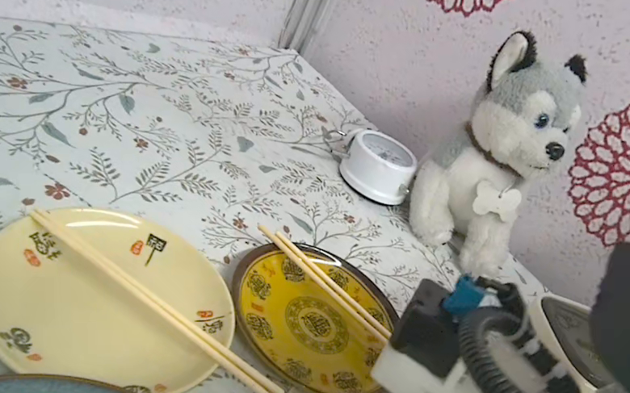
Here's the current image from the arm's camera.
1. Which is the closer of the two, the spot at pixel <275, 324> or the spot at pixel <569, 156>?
The spot at pixel <275, 324>.
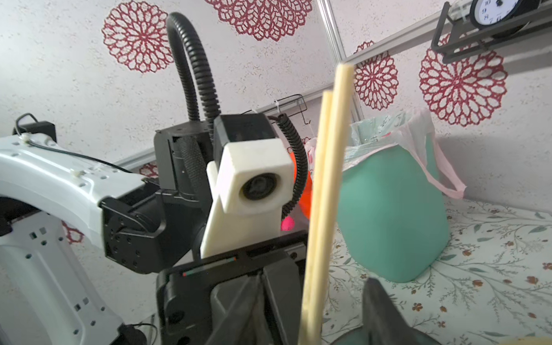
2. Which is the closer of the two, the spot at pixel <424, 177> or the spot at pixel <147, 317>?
The spot at pixel <424, 177>.
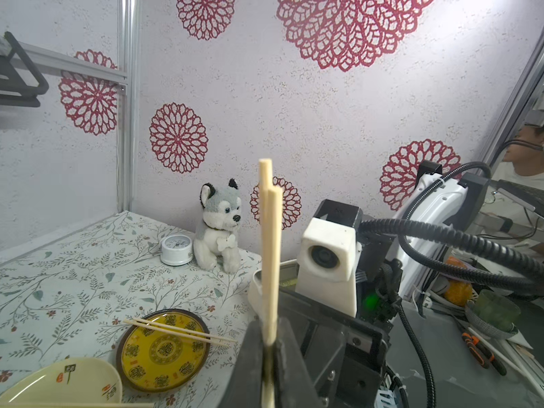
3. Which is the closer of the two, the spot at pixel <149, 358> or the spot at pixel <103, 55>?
The spot at pixel <149, 358>.
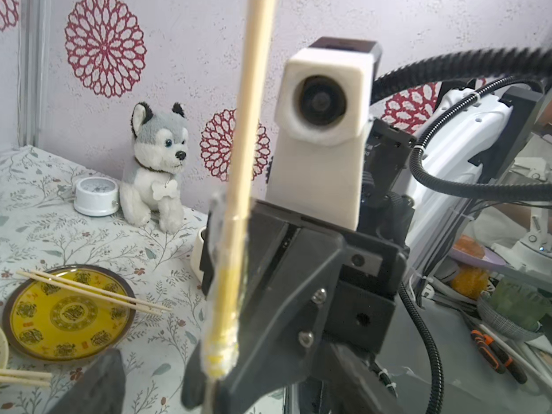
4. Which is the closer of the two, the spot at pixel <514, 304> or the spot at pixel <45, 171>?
The spot at pixel <45, 171>.
